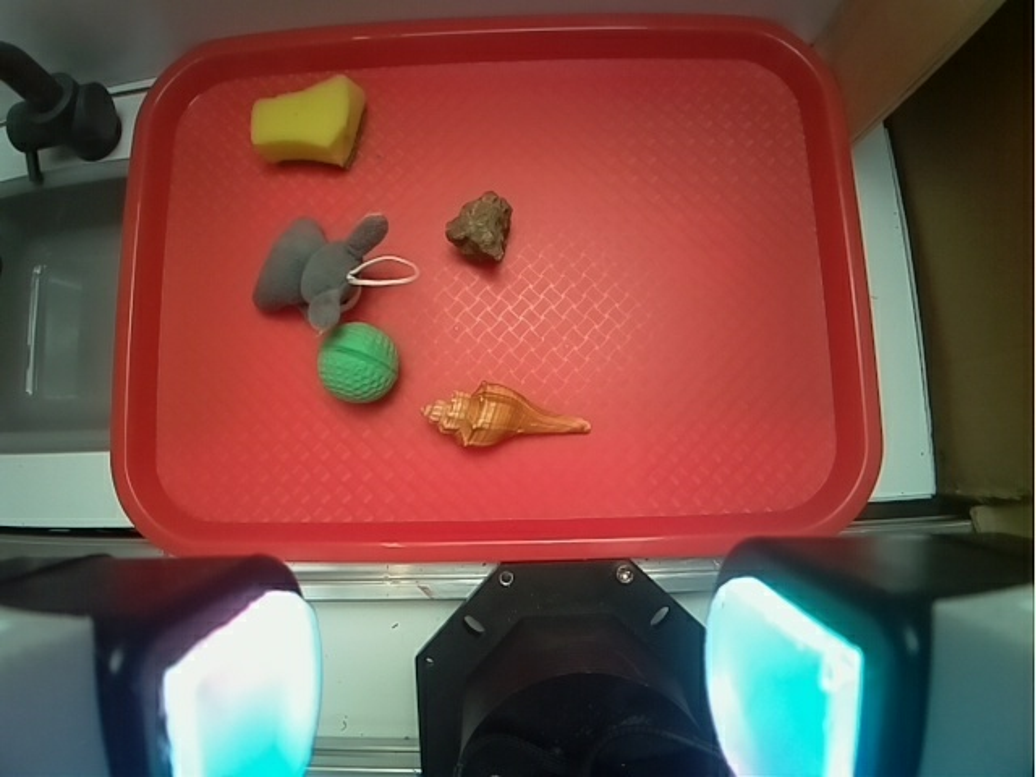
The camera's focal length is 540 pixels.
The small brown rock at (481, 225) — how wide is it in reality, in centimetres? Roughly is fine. I'd estimate 4 cm.
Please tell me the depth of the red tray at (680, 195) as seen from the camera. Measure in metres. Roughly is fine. It's roughly 0.30 m from the lens.
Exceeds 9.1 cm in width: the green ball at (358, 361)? no
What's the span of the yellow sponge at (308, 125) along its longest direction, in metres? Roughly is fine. I'd say 0.06 m.
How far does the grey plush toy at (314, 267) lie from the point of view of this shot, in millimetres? Estimated at 257 mm.
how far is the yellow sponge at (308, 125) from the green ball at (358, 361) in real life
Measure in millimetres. About 132 mm apart.
